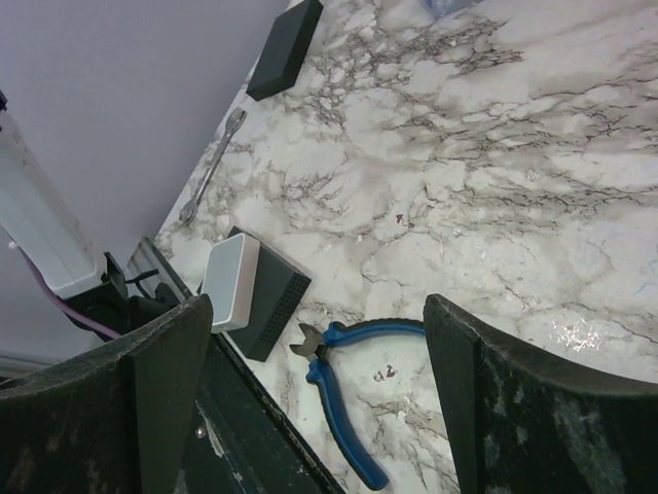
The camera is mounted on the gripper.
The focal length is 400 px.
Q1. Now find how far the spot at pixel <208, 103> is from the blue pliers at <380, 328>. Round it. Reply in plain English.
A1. The real-world distance between the blue pliers at <380, 328> and the spot at pixel <208, 103> is approximately 64 cm.

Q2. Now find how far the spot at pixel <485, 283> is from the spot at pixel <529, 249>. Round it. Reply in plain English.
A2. The real-world distance between the spot at pixel <529, 249> and the spot at pixel <485, 283> is approximately 4 cm.

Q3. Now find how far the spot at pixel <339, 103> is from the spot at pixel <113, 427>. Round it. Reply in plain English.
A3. The real-world distance between the spot at pixel <113, 427> and the spot at pixel <339, 103> is approximately 48 cm.

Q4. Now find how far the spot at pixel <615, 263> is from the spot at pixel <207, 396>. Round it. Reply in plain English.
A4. The real-world distance between the spot at pixel <207, 396> and the spot at pixel <615, 263> is approximately 41 cm.

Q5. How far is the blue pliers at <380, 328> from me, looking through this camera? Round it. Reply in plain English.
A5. From the look of it, the blue pliers at <380, 328> are 32 cm from the camera.

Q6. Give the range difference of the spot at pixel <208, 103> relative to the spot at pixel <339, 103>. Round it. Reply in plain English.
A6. The depth gap between the spot at pixel <339, 103> and the farther spot at pixel <208, 103> is 27 cm.

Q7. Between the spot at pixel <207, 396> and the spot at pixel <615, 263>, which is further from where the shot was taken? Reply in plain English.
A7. Between the spot at pixel <615, 263> and the spot at pixel <207, 396>, the greater distance from the camera belongs to the spot at pixel <207, 396>.

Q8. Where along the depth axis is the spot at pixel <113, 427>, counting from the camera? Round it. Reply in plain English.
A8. The estimated depth of the spot at pixel <113, 427> from the camera is 8 cm.

